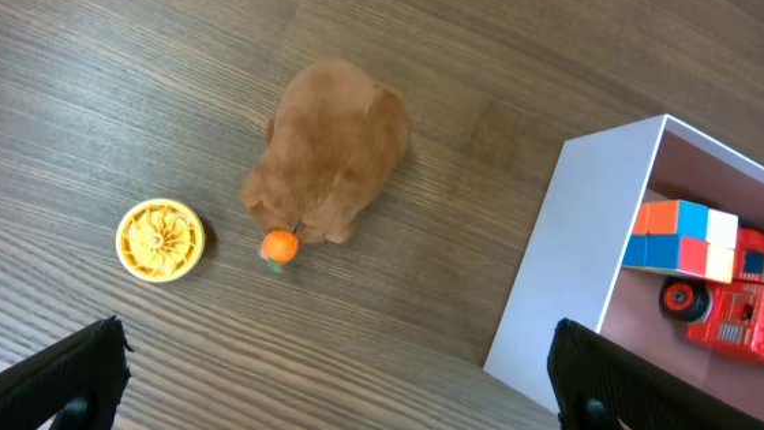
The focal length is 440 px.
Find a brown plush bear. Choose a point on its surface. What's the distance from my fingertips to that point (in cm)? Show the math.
Where the fingertips would meet: pixel (336, 342), depth ≈ 9.5 cm
Brown plush bear: pixel (337, 127), depth ≈ 23.1 cm
Ahead = object depth − fingertip depth = 23.1 − 9.5 = 13.6 cm
Right of the fingertips ≈ -0.1 cm
Down from the fingertips ≈ -6.4 cm
Distance = √(ahead² + right² + down²) = √(13.6² + (-0.1)² + (-6.4)²) = 15.0 cm
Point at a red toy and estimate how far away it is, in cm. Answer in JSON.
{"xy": [726, 311], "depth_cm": 31.4}
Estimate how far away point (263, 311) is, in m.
0.30
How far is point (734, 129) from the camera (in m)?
0.39
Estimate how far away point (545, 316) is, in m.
0.29
